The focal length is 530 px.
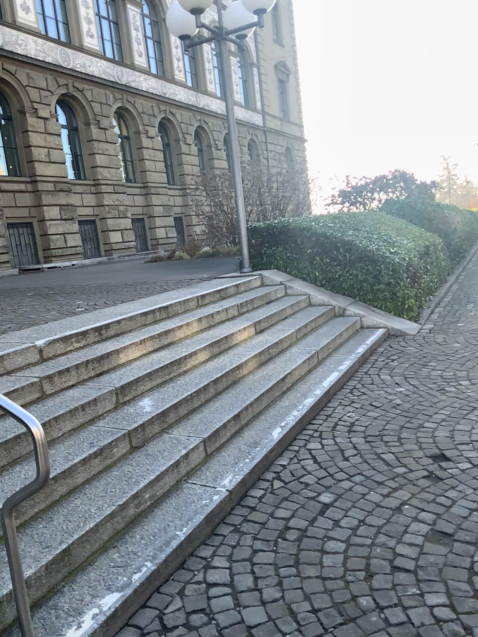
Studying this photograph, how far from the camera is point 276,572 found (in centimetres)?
235

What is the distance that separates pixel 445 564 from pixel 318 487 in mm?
887

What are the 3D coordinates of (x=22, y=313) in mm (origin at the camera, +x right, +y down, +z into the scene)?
(-1949, 18, 4770)

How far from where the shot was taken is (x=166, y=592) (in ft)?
7.46

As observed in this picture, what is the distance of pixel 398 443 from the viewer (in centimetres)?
355

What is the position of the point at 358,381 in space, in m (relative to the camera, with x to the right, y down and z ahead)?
(1.11, 0.64, 4.85)

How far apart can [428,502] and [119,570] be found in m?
1.62

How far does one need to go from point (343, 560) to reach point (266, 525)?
18.6 inches

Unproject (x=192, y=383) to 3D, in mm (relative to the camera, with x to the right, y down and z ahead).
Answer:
(-356, 554, 4070)

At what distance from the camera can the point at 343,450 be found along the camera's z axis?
11.5ft

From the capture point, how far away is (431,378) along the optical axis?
15.6 ft

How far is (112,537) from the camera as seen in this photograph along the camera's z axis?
2.54 metres

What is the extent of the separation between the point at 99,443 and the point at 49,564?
909 millimetres

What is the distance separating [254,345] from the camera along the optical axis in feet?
15.9

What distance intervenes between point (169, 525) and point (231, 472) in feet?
1.89

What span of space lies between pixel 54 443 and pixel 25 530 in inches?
25.1

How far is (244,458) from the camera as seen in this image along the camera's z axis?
10.9 feet

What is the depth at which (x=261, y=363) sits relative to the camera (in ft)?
15.9
